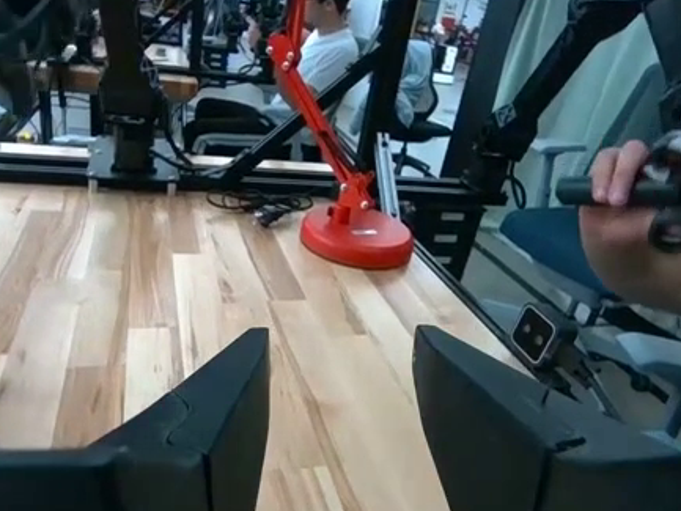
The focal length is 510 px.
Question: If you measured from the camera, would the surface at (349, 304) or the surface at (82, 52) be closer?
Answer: the surface at (349, 304)

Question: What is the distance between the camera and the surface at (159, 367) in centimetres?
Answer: 39.9 cm

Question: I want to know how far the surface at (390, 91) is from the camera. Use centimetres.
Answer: 78.1 cm

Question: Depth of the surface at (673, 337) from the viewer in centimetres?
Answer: 213.1 cm

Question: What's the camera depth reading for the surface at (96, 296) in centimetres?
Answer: 46.8 cm

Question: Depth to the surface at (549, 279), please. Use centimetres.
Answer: 190.5 cm

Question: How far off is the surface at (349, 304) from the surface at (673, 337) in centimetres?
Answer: 209.1 cm

